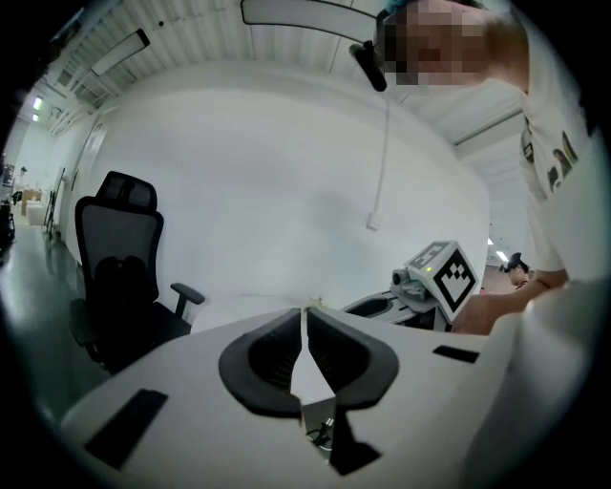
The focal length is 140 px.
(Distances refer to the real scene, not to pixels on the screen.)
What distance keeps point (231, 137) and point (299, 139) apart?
1.329ft

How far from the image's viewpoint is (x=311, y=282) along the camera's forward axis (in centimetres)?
73.3

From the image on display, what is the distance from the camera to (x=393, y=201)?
80.8 centimetres

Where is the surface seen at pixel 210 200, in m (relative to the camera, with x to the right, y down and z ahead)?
(-0.509, -0.233, 0.681)

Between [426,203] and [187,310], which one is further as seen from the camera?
[426,203]

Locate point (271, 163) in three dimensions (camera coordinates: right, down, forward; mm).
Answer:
(-181, -433, 719)

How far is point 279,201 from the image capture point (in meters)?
0.725

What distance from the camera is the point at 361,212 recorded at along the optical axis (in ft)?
2.551

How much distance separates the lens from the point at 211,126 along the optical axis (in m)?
0.664

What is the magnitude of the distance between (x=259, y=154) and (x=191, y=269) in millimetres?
740

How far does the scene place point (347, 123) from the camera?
2.511ft

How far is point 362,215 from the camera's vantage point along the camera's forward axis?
77.8 cm

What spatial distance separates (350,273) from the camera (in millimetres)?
759

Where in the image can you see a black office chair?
(120, 278)

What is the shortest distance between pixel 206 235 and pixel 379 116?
1.398m

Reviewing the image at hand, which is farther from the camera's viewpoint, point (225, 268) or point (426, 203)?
point (426, 203)

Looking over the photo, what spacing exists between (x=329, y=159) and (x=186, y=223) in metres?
0.886

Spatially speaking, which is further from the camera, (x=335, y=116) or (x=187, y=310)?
(x=335, y=116)
